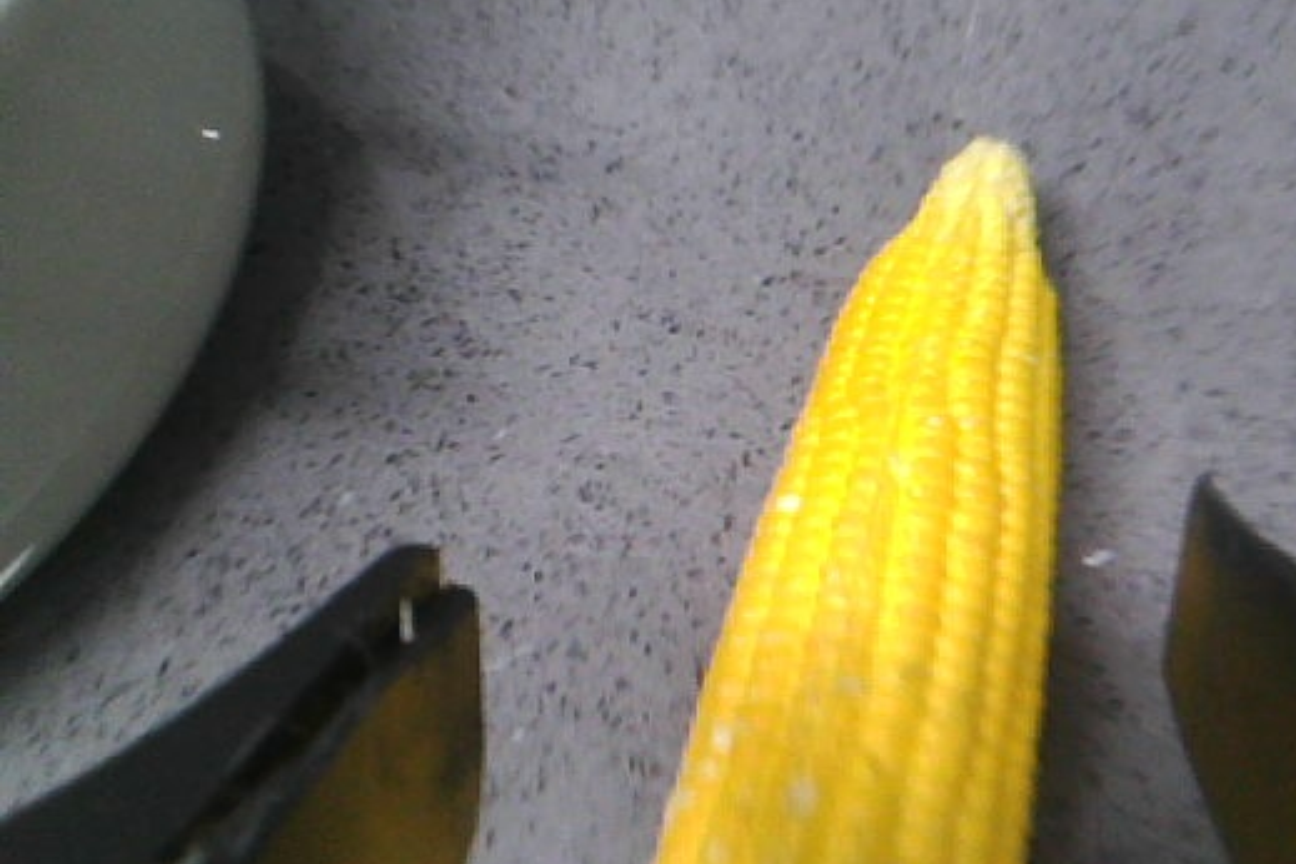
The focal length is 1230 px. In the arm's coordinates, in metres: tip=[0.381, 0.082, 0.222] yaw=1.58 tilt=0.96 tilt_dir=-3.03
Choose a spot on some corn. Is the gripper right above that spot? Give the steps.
Corn: at (885, 595)
Spot straight below the gripper: (886, 771)
Error right in the image ≈ 0.000 m
Error up in the image ≈ 0.024 m
Image right, in the arm's axes = (cos(yaw), sin(yaw)) = (cos(1.58), sin(1.58)) = (-0.009, 1.000)
Image up, in the arm's axes = (-sin(yaw), cos(yaw)) = (-1.000, -0.009)
Move = error right × image right + error up × image up = 0.000 × (-0.009, 1.000) + 0.024 × (-1.000, -0.009) = (-0.024, 0.000) m
New position = tip + move = (0.381, 0.082) + (-0.024, 0.000) = (0.357, 0.082) m
Distance to move = √((-0.024)² + 0.000²) = 0.024 m
Lined up (within 0.02 m)? 0.024 ≥ 0.02, so no
